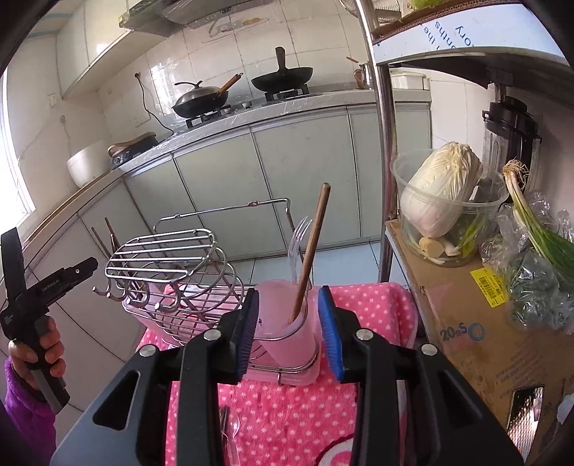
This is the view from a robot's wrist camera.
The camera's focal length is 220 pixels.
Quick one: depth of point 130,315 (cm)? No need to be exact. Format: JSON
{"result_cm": 88}
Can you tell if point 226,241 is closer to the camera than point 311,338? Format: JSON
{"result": false}
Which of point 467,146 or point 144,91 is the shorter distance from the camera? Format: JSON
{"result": "point 467,146"}
